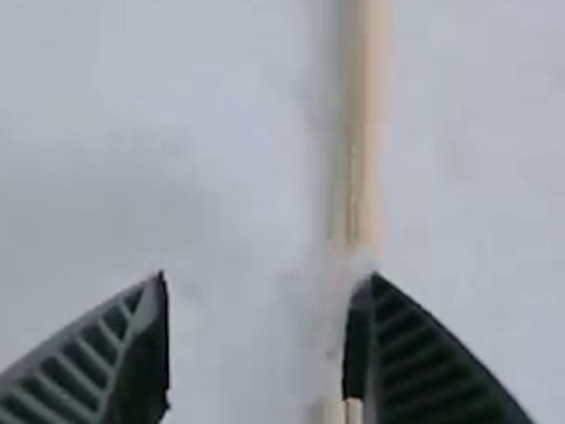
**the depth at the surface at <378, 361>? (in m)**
0.112 m

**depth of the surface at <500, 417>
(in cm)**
10.0 cm

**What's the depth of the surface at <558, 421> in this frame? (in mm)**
178 mm

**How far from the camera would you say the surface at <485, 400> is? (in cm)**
10.3 cm

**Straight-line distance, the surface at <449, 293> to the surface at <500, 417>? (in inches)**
2.8 in

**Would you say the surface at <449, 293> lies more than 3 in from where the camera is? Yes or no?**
yes

